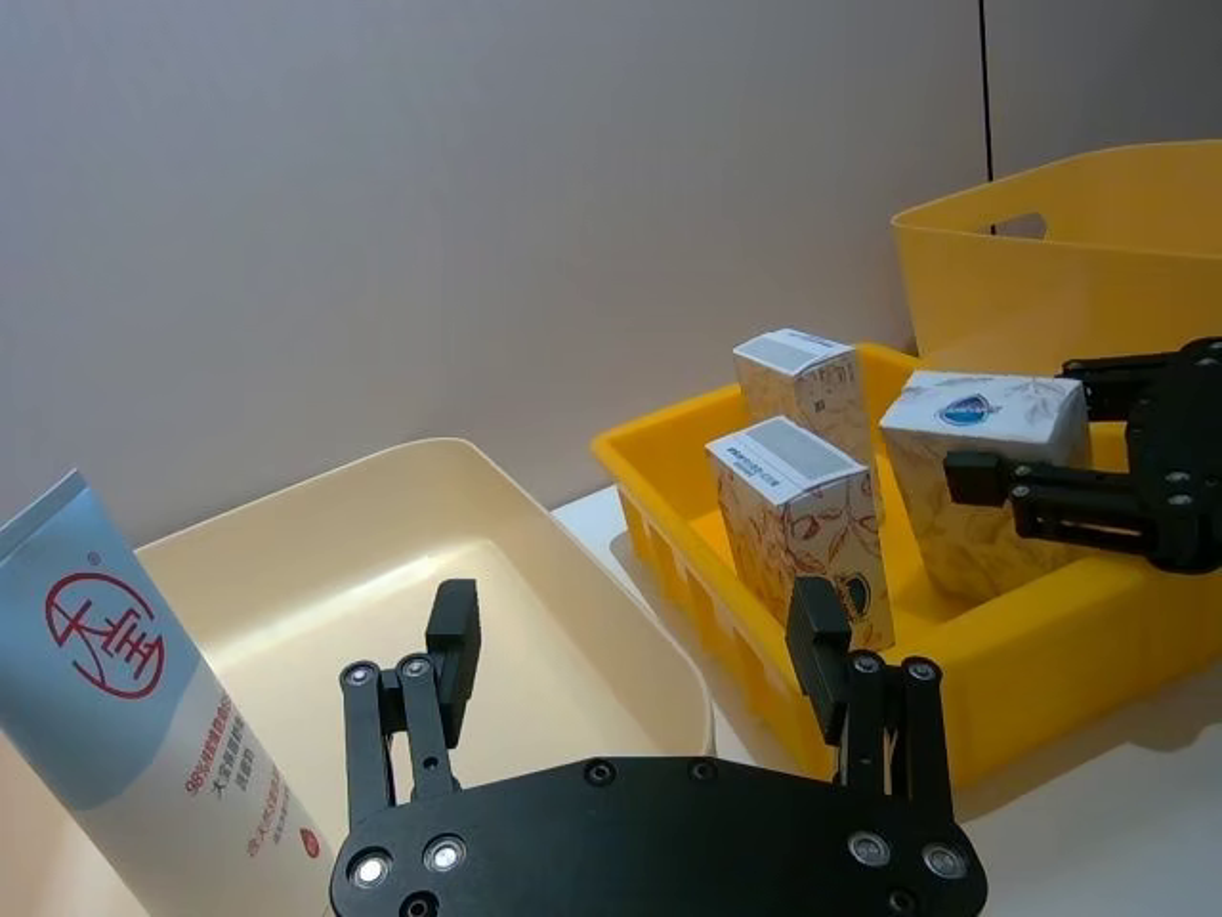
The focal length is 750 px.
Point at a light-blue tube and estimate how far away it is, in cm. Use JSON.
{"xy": [153, 746], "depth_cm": 19.9}
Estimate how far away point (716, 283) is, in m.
0.514
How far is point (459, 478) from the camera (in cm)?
46.4
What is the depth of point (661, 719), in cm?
27.7
